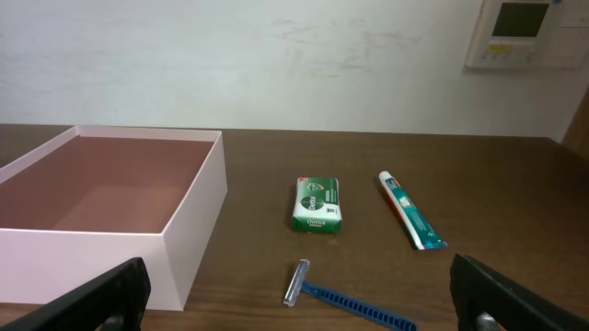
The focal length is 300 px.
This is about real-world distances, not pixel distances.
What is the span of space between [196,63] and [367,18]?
0.324 meters

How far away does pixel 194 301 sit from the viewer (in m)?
0.273

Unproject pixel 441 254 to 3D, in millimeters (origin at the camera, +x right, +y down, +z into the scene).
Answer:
(167, 100, 331)

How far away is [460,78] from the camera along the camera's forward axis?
0.570m

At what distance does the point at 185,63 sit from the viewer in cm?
56.6

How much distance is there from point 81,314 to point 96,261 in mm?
197

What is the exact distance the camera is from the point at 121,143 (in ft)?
1.287

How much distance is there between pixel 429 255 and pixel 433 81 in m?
0.378

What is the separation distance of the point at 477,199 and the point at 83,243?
46.8 cm

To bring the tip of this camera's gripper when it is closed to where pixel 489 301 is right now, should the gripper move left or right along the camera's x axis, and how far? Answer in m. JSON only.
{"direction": "right", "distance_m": 0.051}

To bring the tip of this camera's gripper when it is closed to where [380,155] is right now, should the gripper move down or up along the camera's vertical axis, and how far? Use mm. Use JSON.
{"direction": "up", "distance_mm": 51}

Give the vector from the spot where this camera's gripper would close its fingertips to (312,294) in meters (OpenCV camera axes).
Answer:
(0.019, 0.087, 0.183)

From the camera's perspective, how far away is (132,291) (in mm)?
86

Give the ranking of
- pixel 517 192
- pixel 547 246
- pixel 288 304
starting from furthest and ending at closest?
pixel 517 192, pixel 547 246, pixel 288 304

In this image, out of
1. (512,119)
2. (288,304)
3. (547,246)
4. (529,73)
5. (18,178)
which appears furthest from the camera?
(512,119)

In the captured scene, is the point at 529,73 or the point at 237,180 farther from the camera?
the point at 529,73

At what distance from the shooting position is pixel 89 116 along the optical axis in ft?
2.047

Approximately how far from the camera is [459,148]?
1.892ft

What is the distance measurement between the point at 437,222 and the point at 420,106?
302 millimetres

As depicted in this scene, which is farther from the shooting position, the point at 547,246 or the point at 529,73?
the point at 529,73

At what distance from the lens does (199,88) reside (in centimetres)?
59.0

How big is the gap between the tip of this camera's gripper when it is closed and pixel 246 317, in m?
0.196

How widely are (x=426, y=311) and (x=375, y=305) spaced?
0.046m

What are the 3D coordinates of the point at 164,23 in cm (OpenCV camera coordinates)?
(-22.8, -25.2, 53.0)

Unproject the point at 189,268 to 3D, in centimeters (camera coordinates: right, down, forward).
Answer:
(-9.7, 9.8, 28.0)

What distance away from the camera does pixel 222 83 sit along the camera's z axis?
58.4 cm

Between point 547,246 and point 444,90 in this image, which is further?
point 444,90
